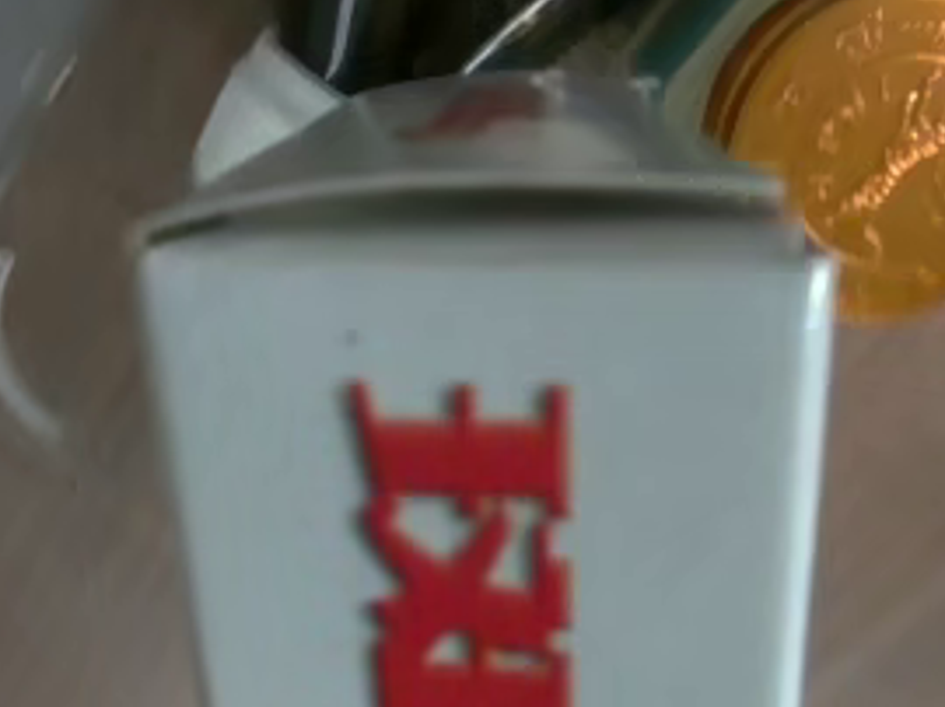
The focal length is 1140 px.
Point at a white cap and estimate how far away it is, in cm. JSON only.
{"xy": [271, 99], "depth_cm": 13.9}
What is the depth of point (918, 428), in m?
0.210
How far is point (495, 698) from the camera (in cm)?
6.3
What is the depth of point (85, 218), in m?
0.175
